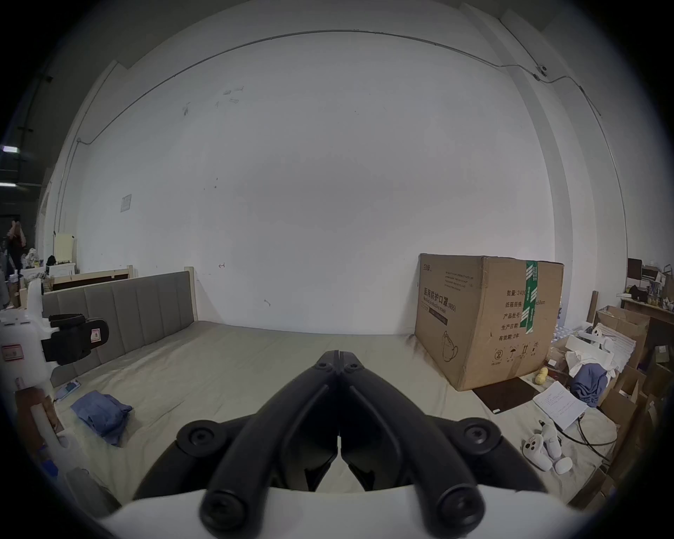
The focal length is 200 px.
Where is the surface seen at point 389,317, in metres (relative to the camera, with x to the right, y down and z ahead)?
(0.326, 0.291, 1.175)

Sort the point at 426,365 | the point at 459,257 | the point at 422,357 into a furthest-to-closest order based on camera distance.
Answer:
1. the point at 422,357
2. the point at 426,365
3. the point at 459,257

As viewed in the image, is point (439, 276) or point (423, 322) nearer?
point (439, 276)

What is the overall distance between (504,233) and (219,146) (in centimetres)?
215.7

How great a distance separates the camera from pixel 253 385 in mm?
607

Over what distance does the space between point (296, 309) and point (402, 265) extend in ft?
2.269

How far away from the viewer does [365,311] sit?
117.7 centimetres

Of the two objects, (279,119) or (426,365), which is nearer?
(426,365)

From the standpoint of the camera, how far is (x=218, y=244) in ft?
3.877

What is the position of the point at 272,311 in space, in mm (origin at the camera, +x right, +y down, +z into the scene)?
(-404, 258, 1197)

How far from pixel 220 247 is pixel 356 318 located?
3.264 ft

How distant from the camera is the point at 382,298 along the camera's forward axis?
1169mm

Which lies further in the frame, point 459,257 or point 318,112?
point 318,112

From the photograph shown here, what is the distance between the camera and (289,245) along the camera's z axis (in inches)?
45.90

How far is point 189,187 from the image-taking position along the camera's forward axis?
1156 mm

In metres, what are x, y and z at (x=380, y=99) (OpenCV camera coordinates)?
(0.309, -1.195, 1.045)

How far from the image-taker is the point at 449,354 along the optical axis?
0.690 m

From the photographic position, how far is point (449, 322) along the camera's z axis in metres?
0.729

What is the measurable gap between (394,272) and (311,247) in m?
0.508

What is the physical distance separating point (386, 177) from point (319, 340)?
3.379 ft

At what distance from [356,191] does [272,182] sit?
52.7 centimetres

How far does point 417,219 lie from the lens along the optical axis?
3.660ft

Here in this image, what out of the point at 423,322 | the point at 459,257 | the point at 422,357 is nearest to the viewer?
the point at 459,257
